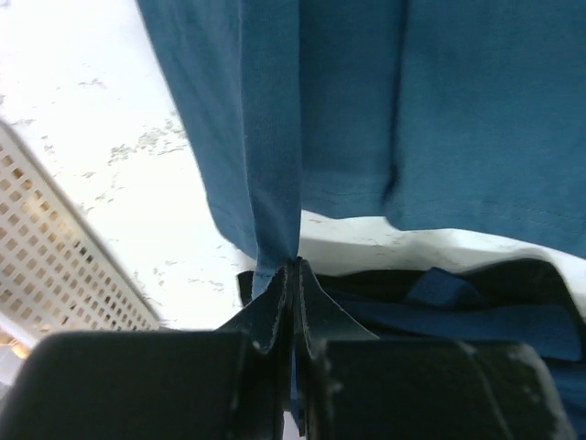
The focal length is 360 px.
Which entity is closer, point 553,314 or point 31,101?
point 553,314

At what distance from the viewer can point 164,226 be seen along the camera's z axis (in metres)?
0.29

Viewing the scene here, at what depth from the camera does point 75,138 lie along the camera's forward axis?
0.25 meters

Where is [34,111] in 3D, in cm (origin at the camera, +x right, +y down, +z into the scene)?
(-17.9, -7.5, 24.0)

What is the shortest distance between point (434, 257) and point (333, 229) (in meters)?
0.06

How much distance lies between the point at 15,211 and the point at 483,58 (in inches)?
11.88

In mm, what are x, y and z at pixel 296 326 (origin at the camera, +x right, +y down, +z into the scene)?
(0, 24, 83)

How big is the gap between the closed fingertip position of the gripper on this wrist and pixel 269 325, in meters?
0.07

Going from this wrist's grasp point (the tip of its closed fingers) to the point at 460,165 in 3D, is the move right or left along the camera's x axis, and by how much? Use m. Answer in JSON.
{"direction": "right", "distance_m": 0.077}

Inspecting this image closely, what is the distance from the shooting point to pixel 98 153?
0.821 feet

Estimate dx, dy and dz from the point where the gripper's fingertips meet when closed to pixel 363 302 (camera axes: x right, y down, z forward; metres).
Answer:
(0.040, 0.028, 0.058)

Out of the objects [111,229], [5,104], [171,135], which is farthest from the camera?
[111,229]

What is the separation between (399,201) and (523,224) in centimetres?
5.9

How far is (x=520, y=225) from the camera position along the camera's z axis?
0.17 m

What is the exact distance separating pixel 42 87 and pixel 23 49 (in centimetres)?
2.2

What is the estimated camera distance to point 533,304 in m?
0.18

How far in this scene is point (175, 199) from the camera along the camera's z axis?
259 millimetres

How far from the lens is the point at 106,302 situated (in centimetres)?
33.8

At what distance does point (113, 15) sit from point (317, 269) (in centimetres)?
19.4

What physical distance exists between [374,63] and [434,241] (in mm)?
109

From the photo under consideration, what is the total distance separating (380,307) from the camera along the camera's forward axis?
0.655 feet

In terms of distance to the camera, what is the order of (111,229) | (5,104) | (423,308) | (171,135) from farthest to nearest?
(111,229) → (5,104) → (171,135) → (423,308)

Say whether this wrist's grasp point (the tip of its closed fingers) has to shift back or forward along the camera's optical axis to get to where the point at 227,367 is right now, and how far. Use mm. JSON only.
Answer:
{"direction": "back", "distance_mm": 117}

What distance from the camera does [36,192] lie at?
0.27 m

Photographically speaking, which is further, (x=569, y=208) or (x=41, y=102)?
(x=41, y=102)

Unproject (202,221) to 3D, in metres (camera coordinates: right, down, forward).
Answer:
(-0.071, 0.000, 0.266)

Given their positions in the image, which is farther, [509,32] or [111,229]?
[111,229]
